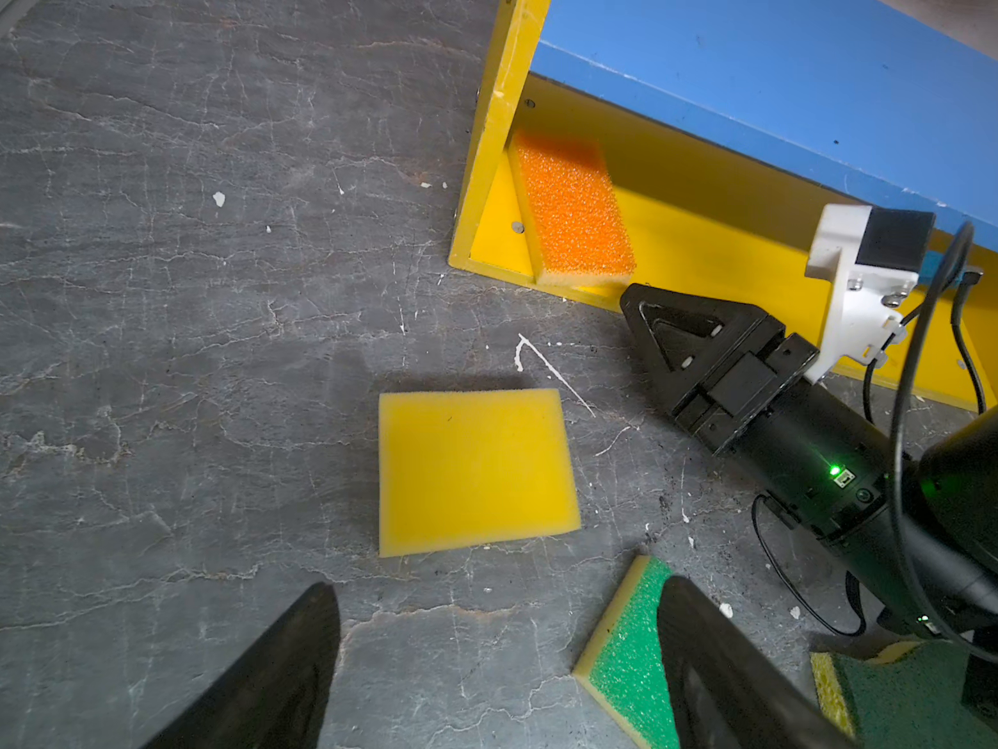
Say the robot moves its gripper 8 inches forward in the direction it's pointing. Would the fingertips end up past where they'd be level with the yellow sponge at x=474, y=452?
Yes.

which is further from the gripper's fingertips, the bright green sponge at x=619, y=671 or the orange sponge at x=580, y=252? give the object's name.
The orange sponge.

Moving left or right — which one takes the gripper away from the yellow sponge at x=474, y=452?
Right.

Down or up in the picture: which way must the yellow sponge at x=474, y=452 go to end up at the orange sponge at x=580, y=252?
Up.

